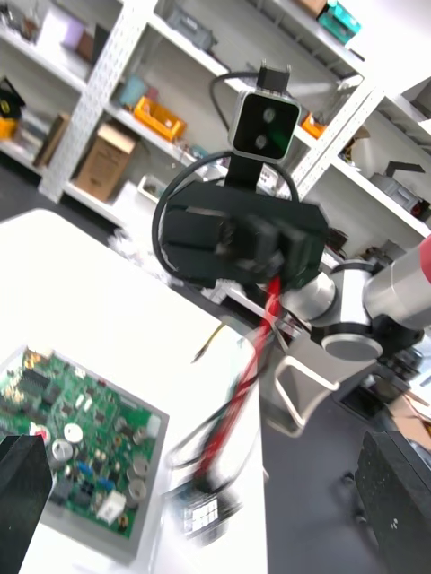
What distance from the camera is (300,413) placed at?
133.7 cm

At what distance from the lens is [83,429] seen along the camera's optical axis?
35.6 centimetres

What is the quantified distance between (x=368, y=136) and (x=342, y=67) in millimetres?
472

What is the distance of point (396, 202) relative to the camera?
7.719 feet

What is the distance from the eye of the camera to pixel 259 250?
9.02 inches

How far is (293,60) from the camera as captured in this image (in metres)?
2.37

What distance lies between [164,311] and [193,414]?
30.4 cm

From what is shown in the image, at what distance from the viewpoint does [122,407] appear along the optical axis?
0.41 metres

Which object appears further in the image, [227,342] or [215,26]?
[215,26]

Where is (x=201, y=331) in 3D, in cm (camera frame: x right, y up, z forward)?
(-2.9, -12.0, 92.7)

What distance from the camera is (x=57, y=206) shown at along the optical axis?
7.668 feet

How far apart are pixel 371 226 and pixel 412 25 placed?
131.0 cm

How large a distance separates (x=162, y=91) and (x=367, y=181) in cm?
153.2

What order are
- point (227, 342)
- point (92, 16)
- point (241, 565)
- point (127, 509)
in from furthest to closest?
1. point (92, 16)
2. point (227, 342)
3. point (241, 565)
4. point (127, 509)

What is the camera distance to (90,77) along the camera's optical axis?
214.0 cm

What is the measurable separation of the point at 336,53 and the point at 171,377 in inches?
86.27

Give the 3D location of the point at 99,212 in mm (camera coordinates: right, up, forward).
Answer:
(-783, 510, 2432)

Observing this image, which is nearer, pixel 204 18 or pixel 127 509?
pixel 127 509

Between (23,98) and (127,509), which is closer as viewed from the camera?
(127,509)

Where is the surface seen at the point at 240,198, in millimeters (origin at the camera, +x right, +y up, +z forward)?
(18, 57, 229)

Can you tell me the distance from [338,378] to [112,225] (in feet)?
6.12

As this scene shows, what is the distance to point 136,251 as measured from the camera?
7.902ft

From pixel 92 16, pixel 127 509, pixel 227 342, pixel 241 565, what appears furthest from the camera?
pixel 92 16
